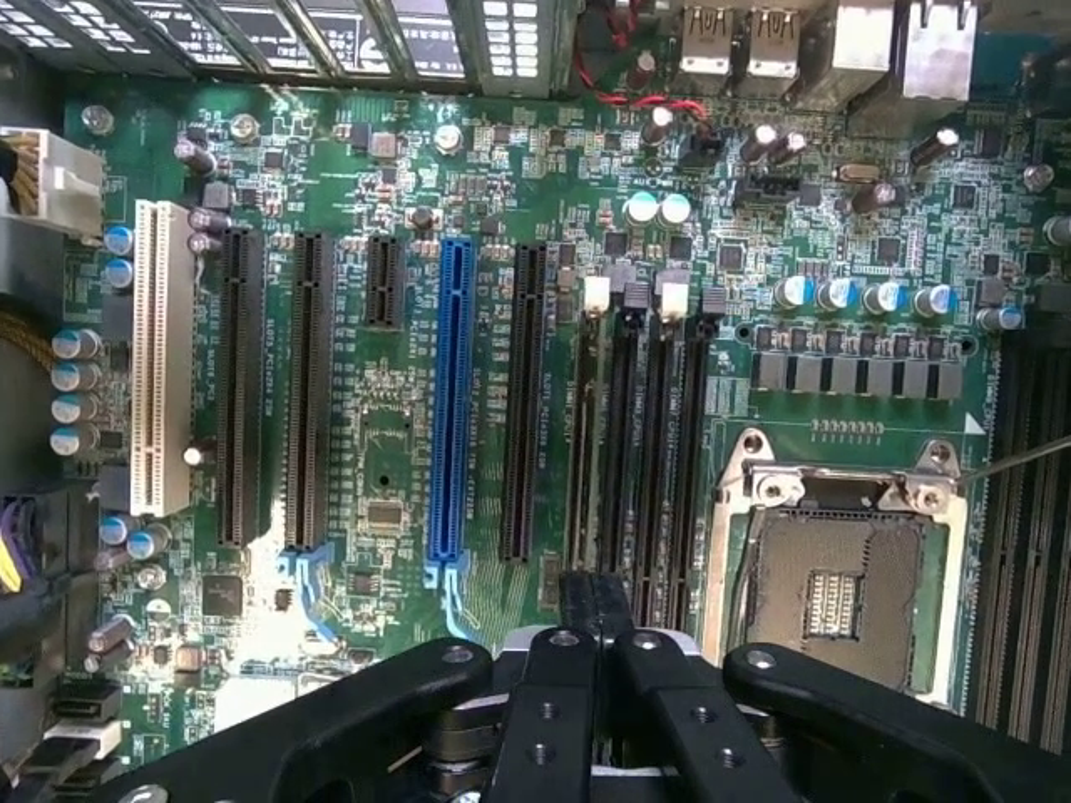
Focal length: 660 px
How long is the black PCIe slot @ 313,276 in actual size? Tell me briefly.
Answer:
I make the black PCIe slot @ 313,276 about 3.4 inches.
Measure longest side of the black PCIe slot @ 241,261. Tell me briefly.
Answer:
I'd put the black PCIe slot @ 241,261 at 3.4 inches.
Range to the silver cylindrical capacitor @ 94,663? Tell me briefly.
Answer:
The camera is 7.2 inches from the silver cylindrical capacitor @ 94,663.
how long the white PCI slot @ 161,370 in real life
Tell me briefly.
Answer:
I'd guess 3.3 inches.
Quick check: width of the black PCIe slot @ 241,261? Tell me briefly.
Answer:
Probably around 0.5 inches.
